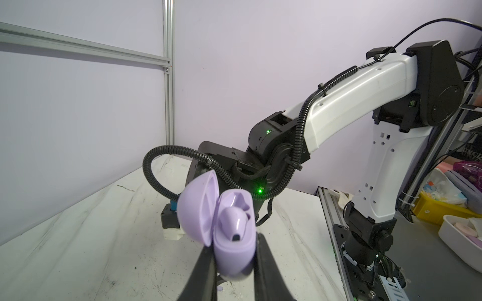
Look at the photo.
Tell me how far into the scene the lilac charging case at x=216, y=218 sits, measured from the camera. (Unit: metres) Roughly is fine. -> about 0.08 m
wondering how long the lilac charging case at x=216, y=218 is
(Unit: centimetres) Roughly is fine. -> about 5 cm
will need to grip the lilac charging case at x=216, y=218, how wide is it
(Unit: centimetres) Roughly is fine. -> about 3 cm
